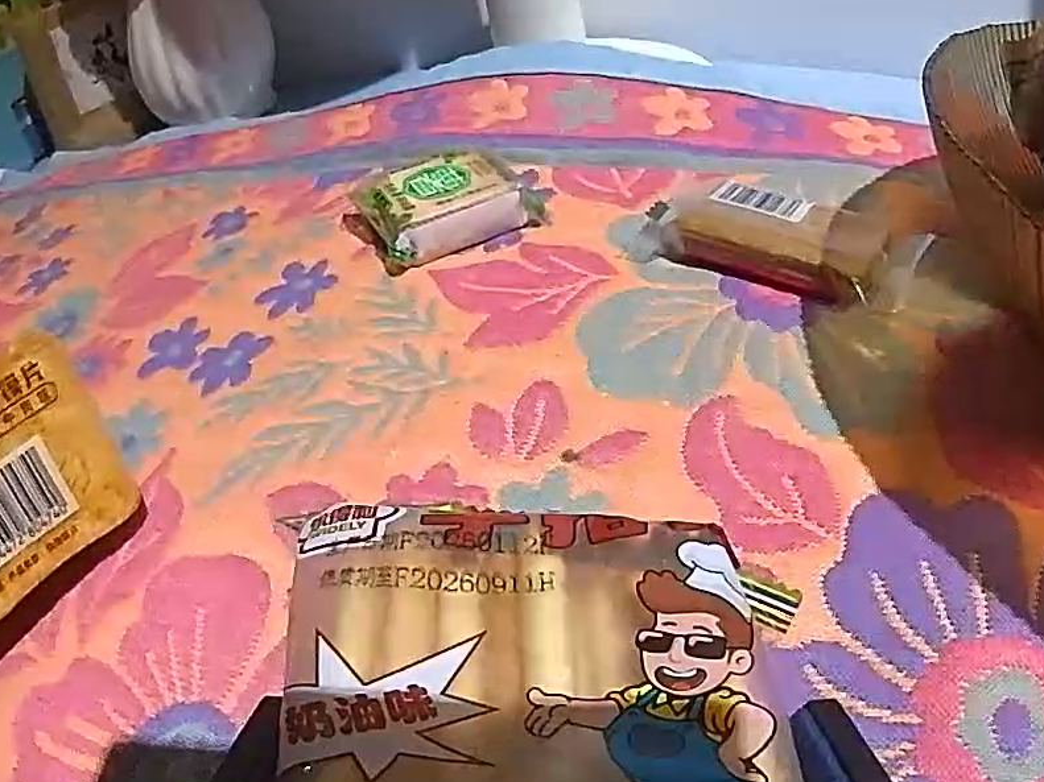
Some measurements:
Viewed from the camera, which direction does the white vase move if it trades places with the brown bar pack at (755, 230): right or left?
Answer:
right
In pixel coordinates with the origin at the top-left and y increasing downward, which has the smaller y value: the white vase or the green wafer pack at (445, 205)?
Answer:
the white vase
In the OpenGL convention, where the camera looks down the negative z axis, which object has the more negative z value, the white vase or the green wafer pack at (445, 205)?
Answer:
the white vase
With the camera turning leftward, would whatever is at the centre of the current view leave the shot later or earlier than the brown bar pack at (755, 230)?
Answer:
later
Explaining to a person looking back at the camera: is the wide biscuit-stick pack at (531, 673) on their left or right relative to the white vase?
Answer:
left
